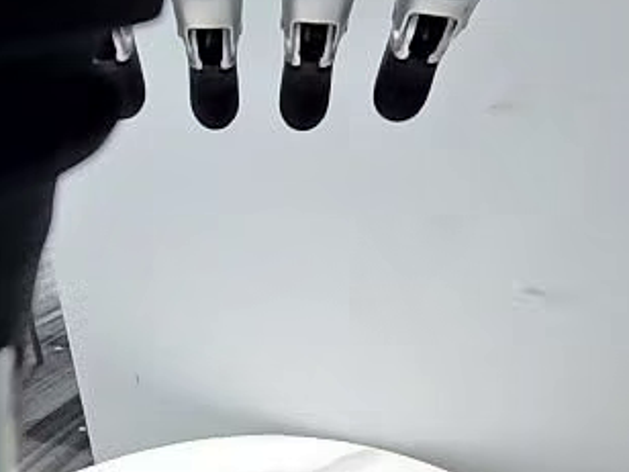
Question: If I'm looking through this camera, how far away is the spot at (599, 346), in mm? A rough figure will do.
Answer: about 677 mm

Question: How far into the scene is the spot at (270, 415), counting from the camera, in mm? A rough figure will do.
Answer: about 878 mm

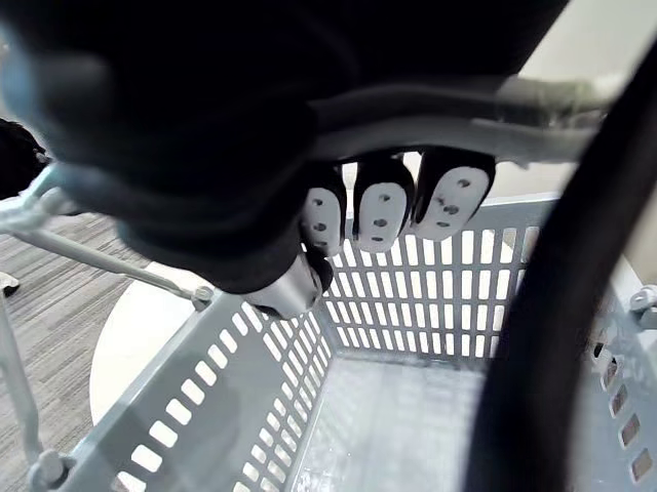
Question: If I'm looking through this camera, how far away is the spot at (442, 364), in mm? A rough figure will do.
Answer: about 324 mm

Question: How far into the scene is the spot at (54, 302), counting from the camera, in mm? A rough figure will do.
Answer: about 1088 mm

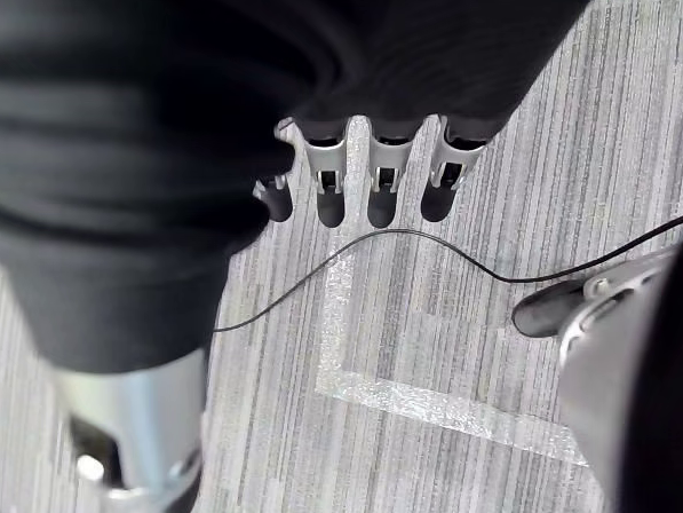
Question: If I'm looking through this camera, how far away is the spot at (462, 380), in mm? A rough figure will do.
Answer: about 569 mm

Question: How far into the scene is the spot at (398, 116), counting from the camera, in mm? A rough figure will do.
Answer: about 90 mm

